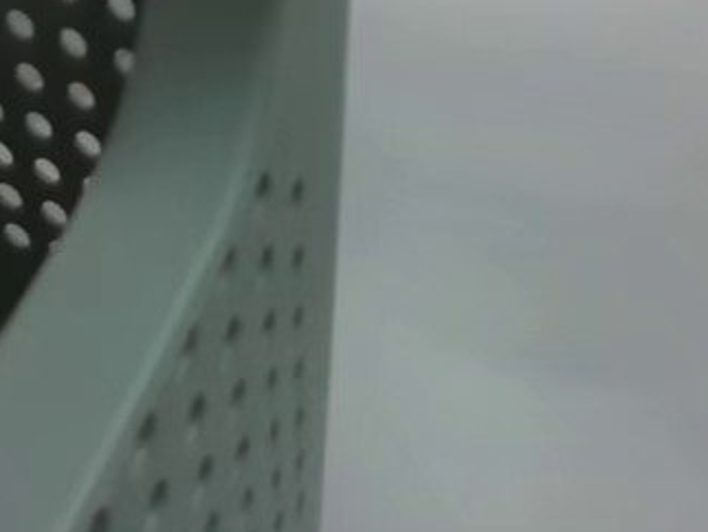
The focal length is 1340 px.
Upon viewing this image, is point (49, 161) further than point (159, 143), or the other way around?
point (49, 161)

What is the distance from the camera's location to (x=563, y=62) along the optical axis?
0.35 metres

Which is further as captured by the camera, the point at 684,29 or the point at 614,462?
the point at 684,29

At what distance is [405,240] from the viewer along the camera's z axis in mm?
309

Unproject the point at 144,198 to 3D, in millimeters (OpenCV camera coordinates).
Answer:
(-14, -5, 90)

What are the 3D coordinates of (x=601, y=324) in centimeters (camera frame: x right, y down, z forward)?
(5.3, 1.3, 29.3)

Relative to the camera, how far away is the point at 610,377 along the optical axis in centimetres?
28.4

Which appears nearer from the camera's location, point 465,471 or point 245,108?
point 245,108

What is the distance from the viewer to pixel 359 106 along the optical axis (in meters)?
0.34

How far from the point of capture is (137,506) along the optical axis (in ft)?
0.37

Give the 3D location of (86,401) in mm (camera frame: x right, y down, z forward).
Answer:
(-16, 8, 79)

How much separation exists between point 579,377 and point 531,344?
0.01 metres

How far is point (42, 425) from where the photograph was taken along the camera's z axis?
0.08m

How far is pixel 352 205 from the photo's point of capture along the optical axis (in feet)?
1.04

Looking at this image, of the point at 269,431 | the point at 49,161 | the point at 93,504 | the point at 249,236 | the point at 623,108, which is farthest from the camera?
the point at 623,108

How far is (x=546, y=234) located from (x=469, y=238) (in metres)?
0.02

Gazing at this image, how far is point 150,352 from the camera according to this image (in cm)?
8.2

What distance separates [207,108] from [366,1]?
28.0cm

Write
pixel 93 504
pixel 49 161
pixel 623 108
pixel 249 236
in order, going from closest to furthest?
pixel 93 504 → pixel 249 236 → pixel 49 161 → pixel 623 108

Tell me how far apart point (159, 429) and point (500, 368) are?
176 millimetres

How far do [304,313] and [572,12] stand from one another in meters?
0.22

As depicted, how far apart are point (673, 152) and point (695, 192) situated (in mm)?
14

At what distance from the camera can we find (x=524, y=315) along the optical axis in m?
0.29
